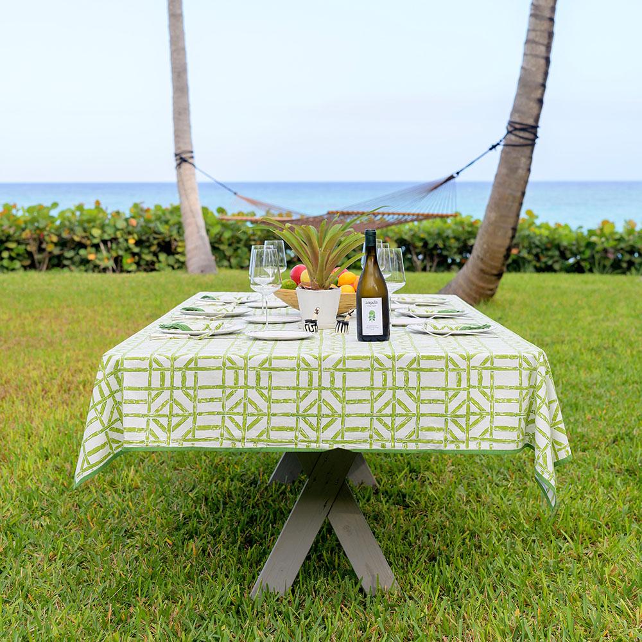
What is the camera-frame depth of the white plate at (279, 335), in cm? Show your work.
Edges: (247, 336), (313, 335)
Real size across the line of sight ≈ 17.9 cm
Apparent size = √((313 - 247)² + (336 - 335)²) = 66 px
Focal length ≈ 710 px
Depth = focal length × real size / apparent size = 710 × 17.9 / 66 = 192.6 cm
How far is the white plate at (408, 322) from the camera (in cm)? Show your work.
Edges: (390, 322), (423, 322)
Real size across the line of sight ≈ 10.2 cm
Apparent size = 423 - 390 = 33 px
Depth = focal length × real size / apparent size = 710 × 10.2 / 33 = 219.5 cm
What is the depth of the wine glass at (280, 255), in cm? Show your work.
Edges: (266, 240), (284, 271)
Real size across the line of sight ≈ 11.7 cm
Apparent size = √((284 - 266)² + (271 - 240)²) = 36 px
Depth = focal length × real size / apparent size = 710 × 11.7 / 36 = 230.8 cm
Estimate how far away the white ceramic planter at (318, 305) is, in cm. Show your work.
Edges: (296, 294), (340, 294)
Real size across the line of sight ≈ 13.2 cm
Apparent size = 340 - 296 = 44 px
Depth = focal length × real size / apparent size = 710 × 13.2 / 44 = 213.0 cm
